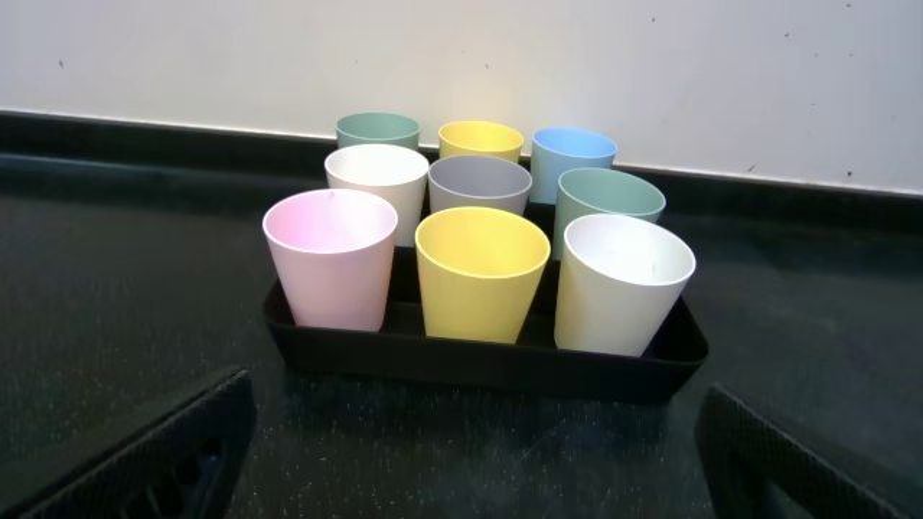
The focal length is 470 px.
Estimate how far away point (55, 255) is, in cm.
37.0
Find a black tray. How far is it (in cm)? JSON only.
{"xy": [476, 369], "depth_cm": 26.9}
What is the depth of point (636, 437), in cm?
26.4
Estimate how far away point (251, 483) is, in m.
0.224
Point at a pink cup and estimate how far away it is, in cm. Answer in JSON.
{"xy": [332, 257], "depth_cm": 24.0}
